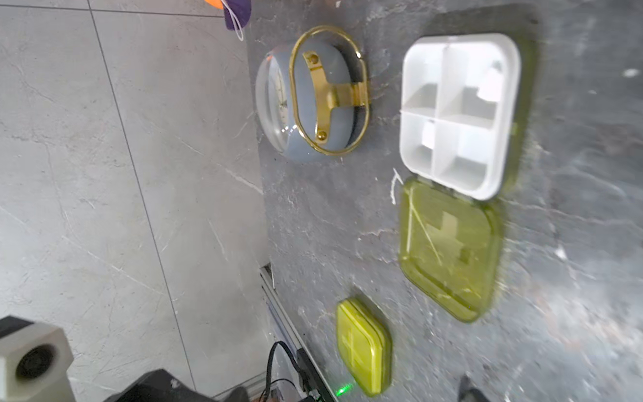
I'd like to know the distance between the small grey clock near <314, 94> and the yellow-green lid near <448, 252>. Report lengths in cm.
approx. 13.4 cm
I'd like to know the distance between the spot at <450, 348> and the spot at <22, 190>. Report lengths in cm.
approx. 58.6 cm
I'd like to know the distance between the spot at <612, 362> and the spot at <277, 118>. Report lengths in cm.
approx. 23.3 cm
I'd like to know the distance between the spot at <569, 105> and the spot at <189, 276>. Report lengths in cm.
approx. 65.3 cm
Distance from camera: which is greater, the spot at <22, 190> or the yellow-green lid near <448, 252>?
the spot at <22, 190>
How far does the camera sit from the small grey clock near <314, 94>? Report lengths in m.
approx. 0.233 m
